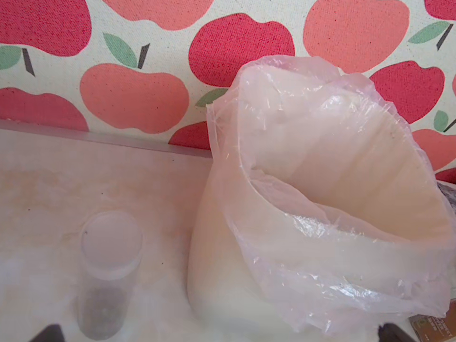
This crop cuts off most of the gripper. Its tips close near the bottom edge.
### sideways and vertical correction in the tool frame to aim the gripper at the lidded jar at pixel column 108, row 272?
Left 9.2 centimetres, down 10.7 centimetres

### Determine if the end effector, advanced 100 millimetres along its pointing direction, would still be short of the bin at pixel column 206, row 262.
Yes

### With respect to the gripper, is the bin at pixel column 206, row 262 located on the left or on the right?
Left

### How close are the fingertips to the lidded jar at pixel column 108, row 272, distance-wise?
Around 19.1 centimetres

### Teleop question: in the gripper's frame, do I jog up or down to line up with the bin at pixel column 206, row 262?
Down

